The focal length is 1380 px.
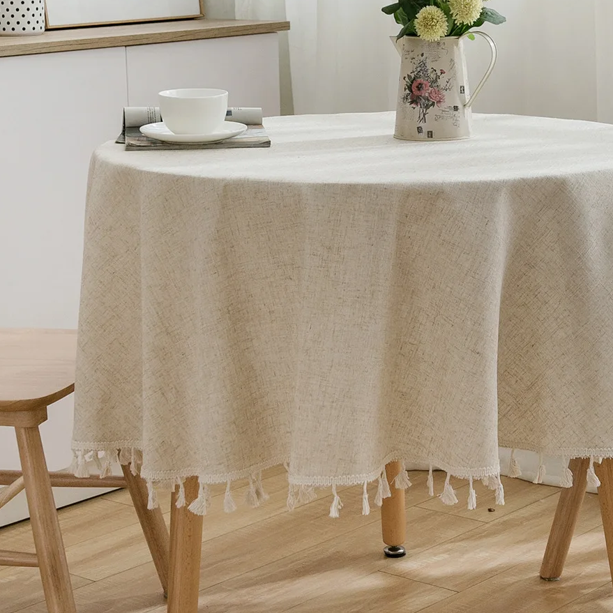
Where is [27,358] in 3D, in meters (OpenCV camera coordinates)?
(-0.43, 0.08, 2.14)

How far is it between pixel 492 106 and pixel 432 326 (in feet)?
4.19

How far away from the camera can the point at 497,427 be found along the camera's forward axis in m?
1.77

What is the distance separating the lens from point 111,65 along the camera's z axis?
278cm

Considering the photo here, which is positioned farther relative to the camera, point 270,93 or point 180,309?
point 270,93

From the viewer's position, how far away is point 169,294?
5.89ft

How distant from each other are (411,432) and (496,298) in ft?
0.69

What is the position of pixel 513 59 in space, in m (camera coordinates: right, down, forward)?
(0.43, -0.52, 2.85)

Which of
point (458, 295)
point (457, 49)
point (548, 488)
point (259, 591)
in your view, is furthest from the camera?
point (548, 488)

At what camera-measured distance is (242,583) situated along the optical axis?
95.4 inches

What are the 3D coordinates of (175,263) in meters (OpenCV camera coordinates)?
(-0.17, -0.06, 1.79)

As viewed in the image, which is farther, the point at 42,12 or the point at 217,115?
the point at 42,12

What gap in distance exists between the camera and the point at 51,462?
2796mm

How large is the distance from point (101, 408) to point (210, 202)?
1.18ft

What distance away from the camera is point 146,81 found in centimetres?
285

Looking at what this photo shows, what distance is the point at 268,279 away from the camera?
5.76 ft

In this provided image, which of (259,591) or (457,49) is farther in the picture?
(259,591)

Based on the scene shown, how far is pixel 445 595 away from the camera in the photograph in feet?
7.69

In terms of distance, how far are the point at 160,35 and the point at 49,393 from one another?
3.71 feet

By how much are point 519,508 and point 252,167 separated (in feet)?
3.87

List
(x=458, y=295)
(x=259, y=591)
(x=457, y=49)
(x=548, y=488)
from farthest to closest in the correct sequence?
(x=548, y=488) → (x=259, y=591) → (x=457, y=49) → (x=458, y=295)

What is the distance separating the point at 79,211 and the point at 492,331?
1.27 m

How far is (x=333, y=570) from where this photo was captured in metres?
2.46
